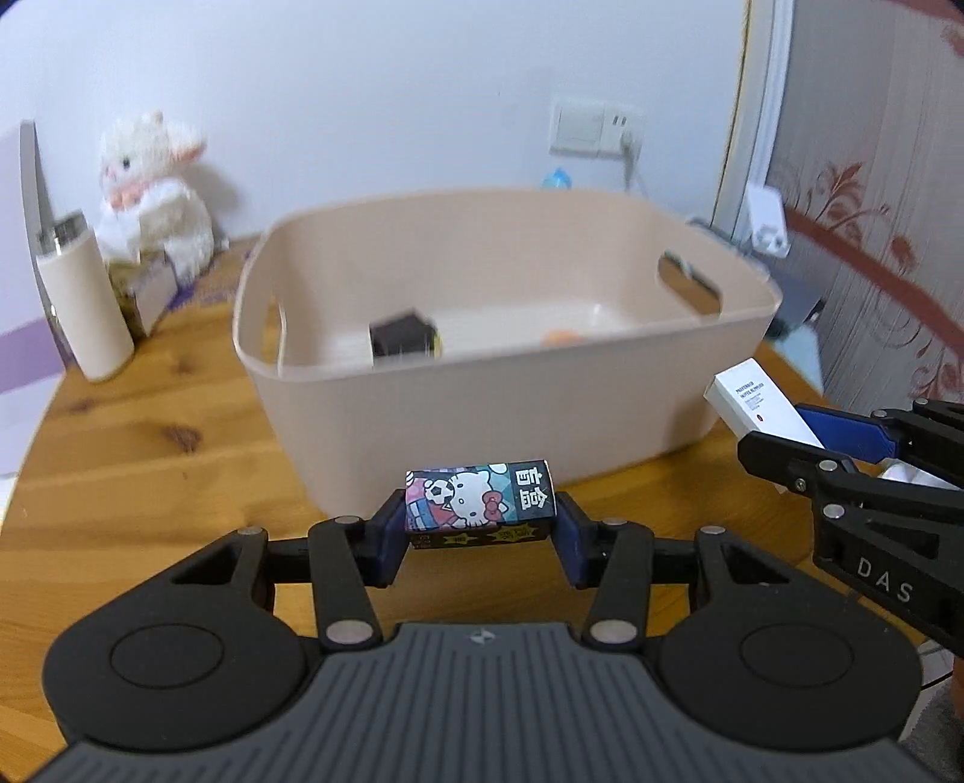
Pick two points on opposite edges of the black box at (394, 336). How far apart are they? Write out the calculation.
Real span ~ 5.1 cm
Edges: (370, 340), (437, 331)
Span in pixels = sqrt((437 - 370)**2 + (340 - 331)**2) = 68 px
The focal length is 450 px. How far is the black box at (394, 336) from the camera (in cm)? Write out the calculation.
Distance from the camera = focal length * real span / span in pixels = 450 * 5.1 / 68 = 33.8 cm
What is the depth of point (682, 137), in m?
0.683
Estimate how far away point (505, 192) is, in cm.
33.5
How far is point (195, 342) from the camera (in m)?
0.370
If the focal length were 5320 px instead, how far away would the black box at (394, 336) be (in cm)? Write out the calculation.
Distance from the camera = focal length * real span / span in pixels = 5320 * 5.1 / 68 = 399.0 cm
